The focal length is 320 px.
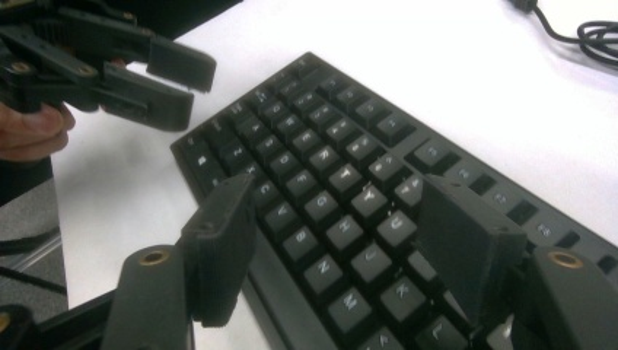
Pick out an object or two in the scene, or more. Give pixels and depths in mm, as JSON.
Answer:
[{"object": "letter keys", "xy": [343, 219], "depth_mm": 150}]

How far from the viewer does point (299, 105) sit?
20.6 cm

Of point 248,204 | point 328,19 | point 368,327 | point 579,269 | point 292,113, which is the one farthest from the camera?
point 328,19

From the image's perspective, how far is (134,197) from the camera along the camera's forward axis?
0.226 m

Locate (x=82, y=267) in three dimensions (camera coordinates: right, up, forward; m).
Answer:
(-0.144, -0.059, 0.200)

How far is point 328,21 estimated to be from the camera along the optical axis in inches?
11.95

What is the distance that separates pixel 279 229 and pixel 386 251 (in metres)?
0.052

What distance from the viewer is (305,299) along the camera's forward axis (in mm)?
136

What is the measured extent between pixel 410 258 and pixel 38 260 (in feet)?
4.493

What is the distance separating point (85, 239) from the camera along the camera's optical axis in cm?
21.4

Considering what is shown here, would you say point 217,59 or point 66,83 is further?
point 217,59

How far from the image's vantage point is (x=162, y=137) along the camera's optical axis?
0.258 metres

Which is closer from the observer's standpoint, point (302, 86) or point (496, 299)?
point (496, 299)

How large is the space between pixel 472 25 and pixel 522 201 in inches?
6.88

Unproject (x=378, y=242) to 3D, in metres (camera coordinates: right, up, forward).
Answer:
(0.032, -0.031, 0.144)

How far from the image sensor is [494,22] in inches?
9.47

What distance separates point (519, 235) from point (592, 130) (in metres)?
0.150

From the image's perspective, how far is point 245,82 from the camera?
27.7cm
